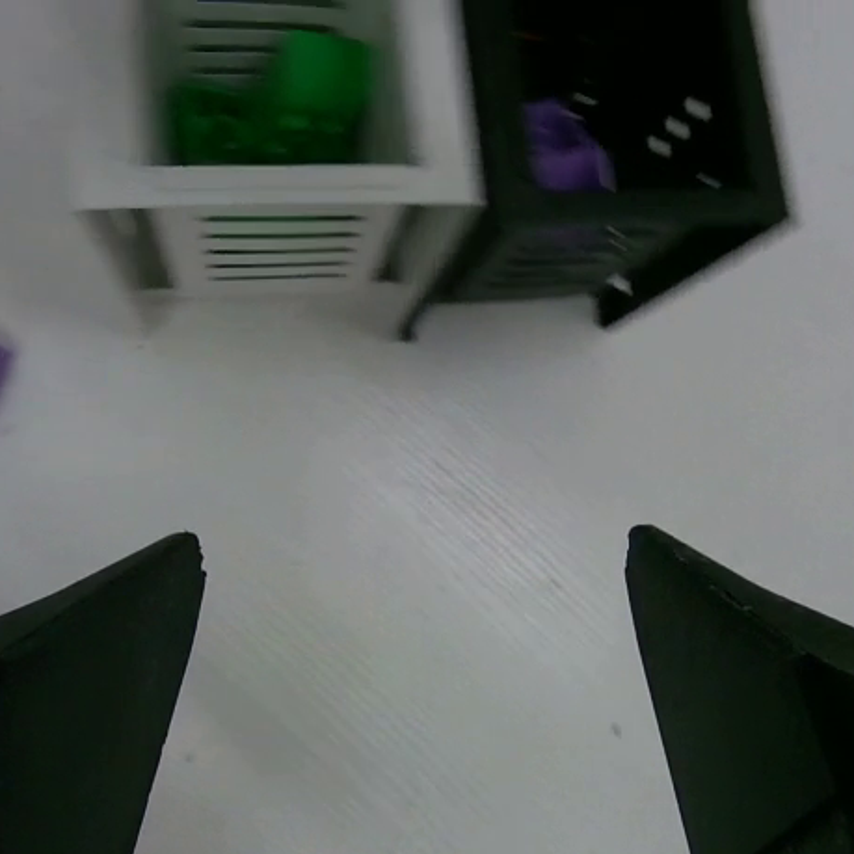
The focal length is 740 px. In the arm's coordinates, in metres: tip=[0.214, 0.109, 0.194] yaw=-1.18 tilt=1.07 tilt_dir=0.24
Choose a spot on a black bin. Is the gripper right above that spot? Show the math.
Black bin: at (661, 79)
Where the gripper would land: (323, 566)
Offset right in the picture ≈ 0.111 m
Offset up in the picture ≈ 0.176 m
Picture right, in the arm's axes = (cos(yaw), sin(yaw)) = (cos(-1.18), sin(-1.18)) = (0.381, -0.925)
Picture up, in the arm's axes = (-sin(yaw), cos(yaw)) = (0.925, 0.381)
Move = offset right × picture right + offset up × picture up = 0.111 × (0.381, -0.925) + 0.176 × (0.925, 0.381) = (0.205, -0.036) m
New position = tip + move = (0.214, 0.109) + (0.205, -0.036) = (0.419, 0.073) m
Distance to move = √(0.205² + (-0.036)²) = 0.208 m
Lined up (within 0.02 m)? 0.208 ≥ 0.02, so no
